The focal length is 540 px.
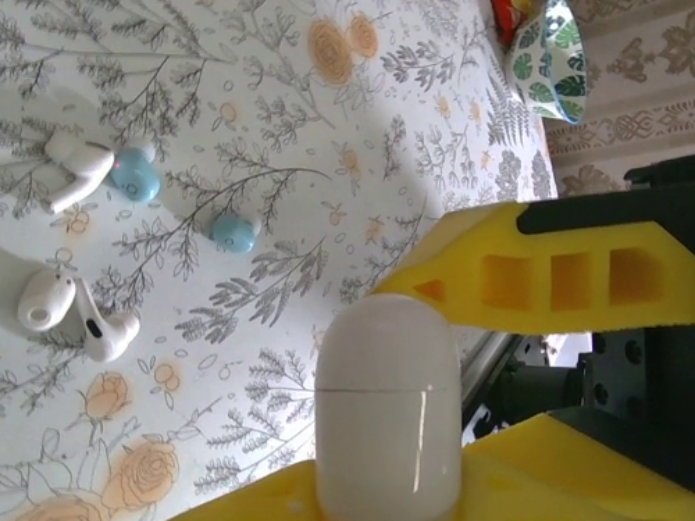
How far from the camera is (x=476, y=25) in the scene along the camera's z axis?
19.74 inches

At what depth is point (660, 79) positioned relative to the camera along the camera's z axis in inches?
22.80

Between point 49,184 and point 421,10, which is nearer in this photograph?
point 49,184

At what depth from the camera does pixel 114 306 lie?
22.6cm

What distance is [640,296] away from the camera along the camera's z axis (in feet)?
0.33

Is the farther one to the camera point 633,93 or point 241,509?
point 633,93

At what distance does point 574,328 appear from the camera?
100 mm

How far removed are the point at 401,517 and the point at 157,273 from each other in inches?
7.77

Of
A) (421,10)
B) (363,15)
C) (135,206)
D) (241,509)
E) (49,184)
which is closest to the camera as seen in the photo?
(241,509)

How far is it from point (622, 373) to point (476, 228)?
0.259ft

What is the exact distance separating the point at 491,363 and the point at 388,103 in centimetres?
23.8

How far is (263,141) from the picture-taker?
29.5cm

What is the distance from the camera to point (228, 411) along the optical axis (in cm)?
26.4

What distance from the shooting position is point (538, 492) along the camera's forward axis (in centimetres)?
7.0

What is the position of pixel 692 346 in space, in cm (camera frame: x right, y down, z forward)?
(8.3, 2.1, 12.3)

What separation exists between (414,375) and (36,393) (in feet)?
0.59

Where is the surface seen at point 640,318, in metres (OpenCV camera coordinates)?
(0.055, 0.011, 0.098)

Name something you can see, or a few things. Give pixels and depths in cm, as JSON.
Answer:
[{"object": "white charging case", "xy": [388, 388], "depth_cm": 7.1}, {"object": "earbuds", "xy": [79, 170], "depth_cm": 21.1}, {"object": "desk", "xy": [17, 513], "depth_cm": 19.3}]
